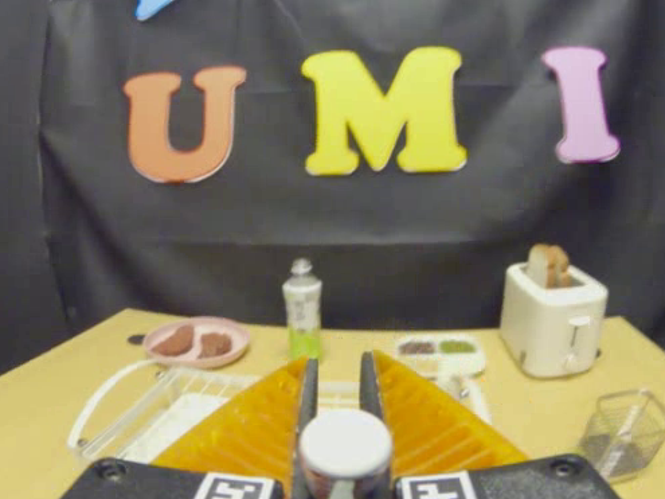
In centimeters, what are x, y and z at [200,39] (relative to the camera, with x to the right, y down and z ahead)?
(-32.6, -56.7, 89.3)

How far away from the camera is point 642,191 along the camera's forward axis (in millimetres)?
854

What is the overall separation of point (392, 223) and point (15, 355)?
38.52 inches

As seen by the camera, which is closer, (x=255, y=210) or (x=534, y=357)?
(x=534, y=357)

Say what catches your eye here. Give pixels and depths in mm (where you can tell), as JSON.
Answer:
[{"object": "pink dish", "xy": [196, 342], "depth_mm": 793}, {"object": "white wire dish rack", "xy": [116, 406]}, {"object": "wooden table", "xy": [8, 447]}, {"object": "white toaster", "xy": [552, 323], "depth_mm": 605}, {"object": "spoon", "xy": [344, 449]}, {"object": "clear basket", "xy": [626, 431]}]

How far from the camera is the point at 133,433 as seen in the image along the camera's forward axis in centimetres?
48.6

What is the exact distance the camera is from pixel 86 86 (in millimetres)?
876

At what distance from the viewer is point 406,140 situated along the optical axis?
3.045 ft

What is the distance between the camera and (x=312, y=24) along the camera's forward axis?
882mm

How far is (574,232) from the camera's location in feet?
2.98

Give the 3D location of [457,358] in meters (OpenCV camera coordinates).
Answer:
(0.217, 0.227, 0.726)

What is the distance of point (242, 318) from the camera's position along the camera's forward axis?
101.7 centimetres

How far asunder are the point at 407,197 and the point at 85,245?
809 millimetres

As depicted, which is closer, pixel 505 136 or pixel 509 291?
pixel 509 291

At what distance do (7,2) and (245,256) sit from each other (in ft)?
3.16

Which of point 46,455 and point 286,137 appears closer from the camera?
point 46,455

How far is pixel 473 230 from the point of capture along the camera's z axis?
93.0 centimetres

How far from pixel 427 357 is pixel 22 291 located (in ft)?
2.99
